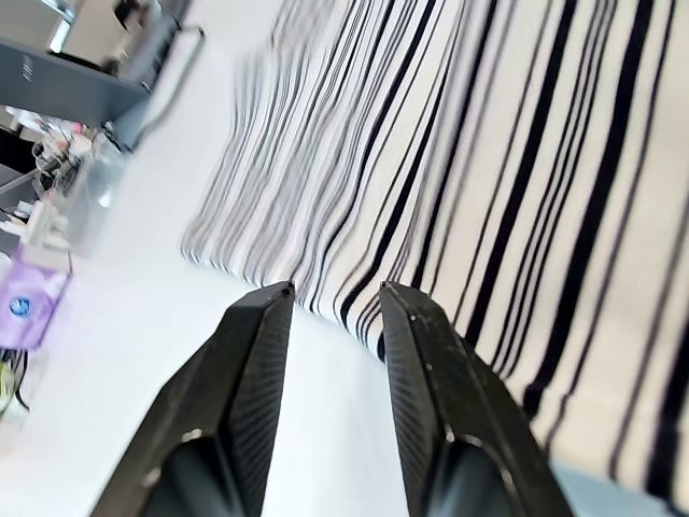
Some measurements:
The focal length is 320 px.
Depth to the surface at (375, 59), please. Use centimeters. 17.7 cm
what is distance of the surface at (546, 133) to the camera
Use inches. 4.2 in
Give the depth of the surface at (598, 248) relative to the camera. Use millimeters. 88 mm
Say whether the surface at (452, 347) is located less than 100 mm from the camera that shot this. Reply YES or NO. YES
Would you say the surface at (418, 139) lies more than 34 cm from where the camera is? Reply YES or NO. NO
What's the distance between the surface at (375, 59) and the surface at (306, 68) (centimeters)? 7.2 cm
